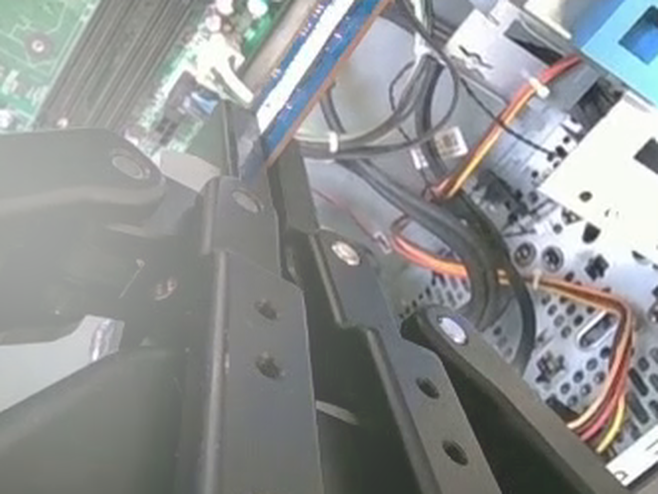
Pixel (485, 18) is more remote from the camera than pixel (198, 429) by 23cm.
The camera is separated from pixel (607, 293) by 32cm.
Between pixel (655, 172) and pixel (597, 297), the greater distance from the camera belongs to pixel (597, 297).
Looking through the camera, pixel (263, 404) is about 8cm away.
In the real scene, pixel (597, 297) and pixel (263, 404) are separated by 27cm, point to point.
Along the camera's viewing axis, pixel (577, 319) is 33cm out.
